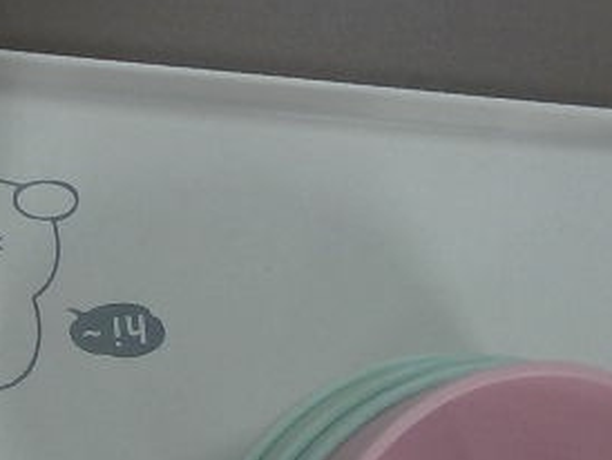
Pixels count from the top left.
In terms of distance to the camera, between pixel <387, 416> and pixel <130, 329> the larger belongs to pixel <130, 329>.
In terms of distance to the camera, between pixel <342, 458> and pixel <590, 74> the larger belongs to pixel <590, 74>.
The camera is separated from pixel <251, 302> by thirty-two centimetres.
Along the camera's viewing axis, pixel <199, 447> is thirty-one centimetres out.
